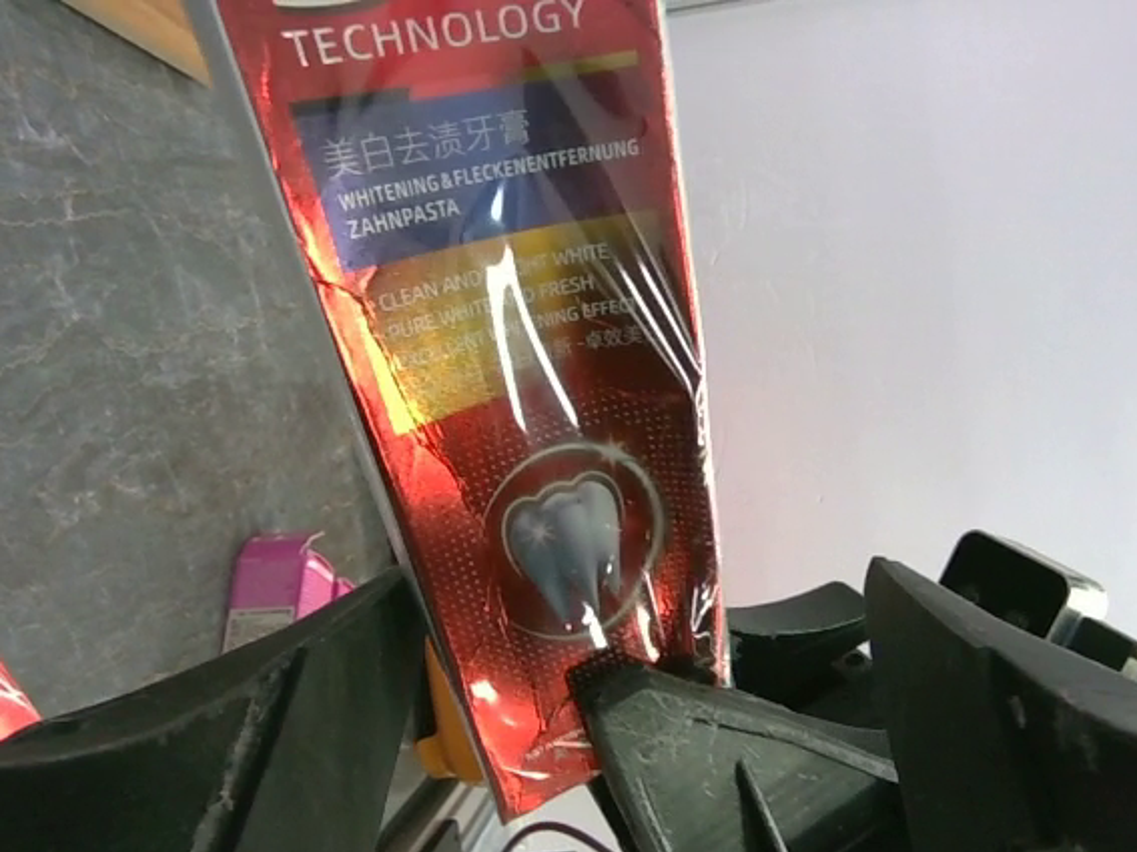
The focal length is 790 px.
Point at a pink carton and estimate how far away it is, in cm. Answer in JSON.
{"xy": [283, 580], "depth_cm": 41.1}
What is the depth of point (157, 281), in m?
0.381
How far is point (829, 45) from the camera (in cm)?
78.9
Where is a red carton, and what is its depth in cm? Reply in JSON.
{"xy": [470, 161], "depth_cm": 10.8}
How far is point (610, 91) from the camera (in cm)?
10.7
